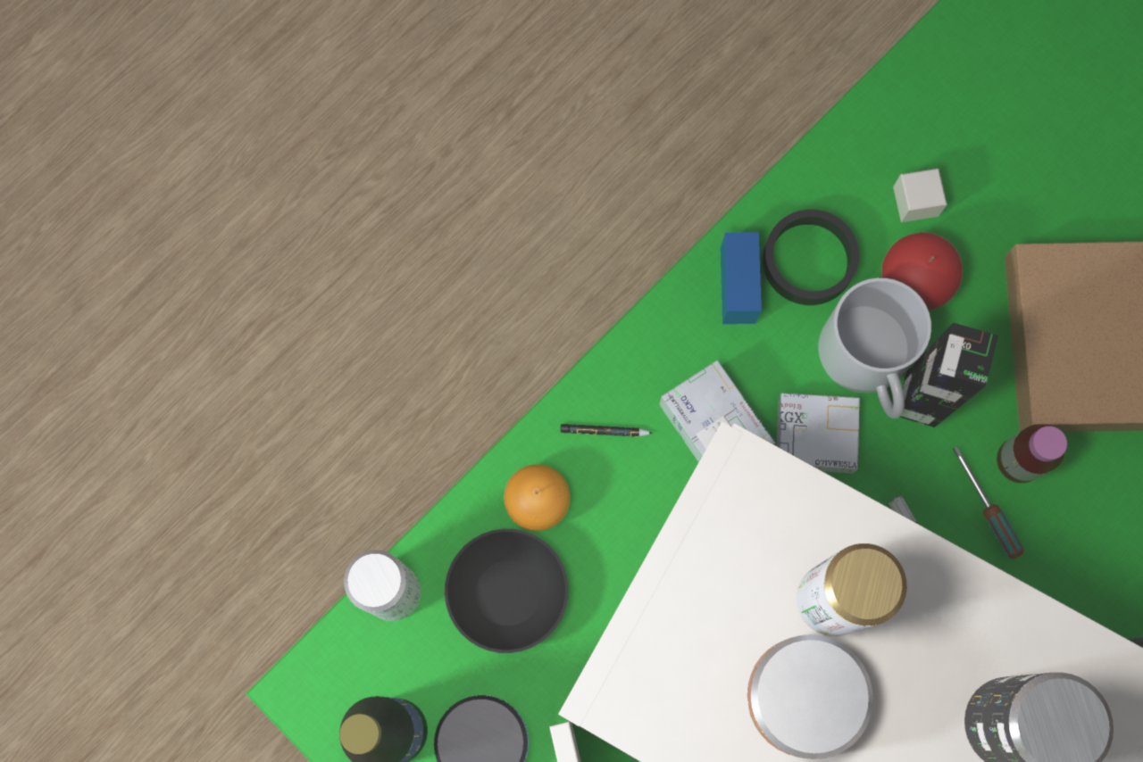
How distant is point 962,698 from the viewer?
1.06 m

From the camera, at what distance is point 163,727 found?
6.966ft

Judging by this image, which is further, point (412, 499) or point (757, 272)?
point (412, 499)

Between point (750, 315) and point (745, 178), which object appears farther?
point (745, 178)

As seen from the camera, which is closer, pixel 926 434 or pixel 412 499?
pixel 926 434

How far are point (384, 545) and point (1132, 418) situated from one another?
1.15 metres

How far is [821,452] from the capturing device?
139.9 centimetres

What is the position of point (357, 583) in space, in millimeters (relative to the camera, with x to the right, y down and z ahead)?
(-183, 173, 1267)

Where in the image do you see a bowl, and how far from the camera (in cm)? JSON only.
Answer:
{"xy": [506, 591], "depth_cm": 139.4}

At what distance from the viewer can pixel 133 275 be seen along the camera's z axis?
2273 mm

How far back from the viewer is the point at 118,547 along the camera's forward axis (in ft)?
7.16

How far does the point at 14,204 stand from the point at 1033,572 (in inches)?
64.78

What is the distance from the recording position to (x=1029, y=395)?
139.6 centimetres

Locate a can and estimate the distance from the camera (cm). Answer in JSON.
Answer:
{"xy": [382, 585], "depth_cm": 126.6}

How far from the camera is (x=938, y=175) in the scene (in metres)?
1.45

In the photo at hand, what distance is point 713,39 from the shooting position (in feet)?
7.72

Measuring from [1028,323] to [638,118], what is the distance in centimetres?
103.8

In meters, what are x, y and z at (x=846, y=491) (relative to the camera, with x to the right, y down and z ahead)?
(0.204, 0.082, 1.095)

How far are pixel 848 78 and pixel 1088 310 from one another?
1.02 meters
